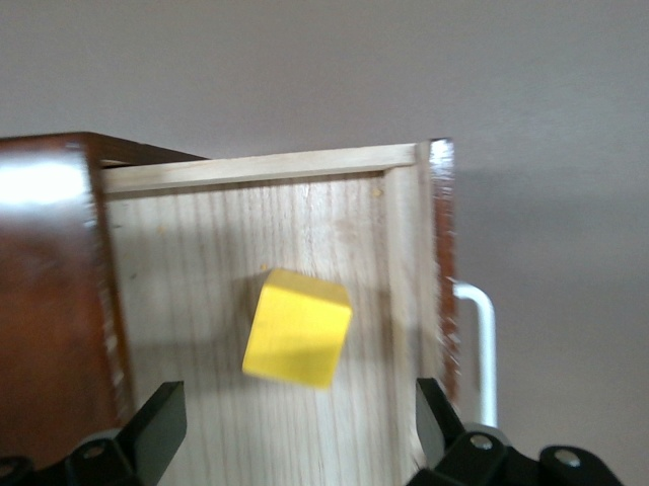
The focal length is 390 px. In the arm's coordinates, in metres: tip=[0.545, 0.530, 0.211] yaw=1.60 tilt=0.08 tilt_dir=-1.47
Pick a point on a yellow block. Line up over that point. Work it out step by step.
Yellow block: pixel (302, 316)
Going straight down, the gripper lands at: (313, 344)
Error right in the picture: about -0.006 m
Error up in the picture: about 0.016 m
Picture right, in the arm's axes = (cos(yaw), sin(yaw)) = (cos(1.60), sin(1.60)) = (-0.029, 1.000)
Picture up, in the arm's axes = (-sin(yaw), cos(yaw)) = (-1.000, -0.029)
Move = error right * picture right + error up * picture up = -0.006 * (-0.029, 1.000) + 0.016 * (-1.000, -0.029) = (-0.016, -0.006) m
New position = tip + move = (0.545, 0.530) + (-0.016, -0.006) = (0.529, 0.524) m
Distance to move = sqrt((-0.016)^2 + (-0.006)^2) = 0.017 m
Already lined up (within 0.02 m)? 0.017 < 0.02, so yes
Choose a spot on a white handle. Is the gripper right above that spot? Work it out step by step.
White handle: pixel (488, 399)
Going straight down, the gripper lands at: (313, 344)
Error right in the picture: about 0.102 m
Error up in the picture: about -0.043 m
Picture right, in the arm's axes = (cos(yaw), sin(yaw)) = (cos(1.60), sin(1.60)) = (-0.029, 1.000)
Picture up, in the arm's axes = (-sin(yaw), cos(yaw)) = (-1.000, -0.029)
Move = error right * picture right + error up * picture up = 0.102 * (-0.029, 1.000) + (-0.043) * (-1.000, -0.029) = (0.040, 0.103) m
New position = tip + move = (0.545, 0.530) + (0.040, 0.103) = (0.585, 0.633) m
Distance to move = sqrt(0.040^2 + 0.103^2) = 0.110 m
Lined up (within 0.02 m)? 0.110 >= 0.02, so no
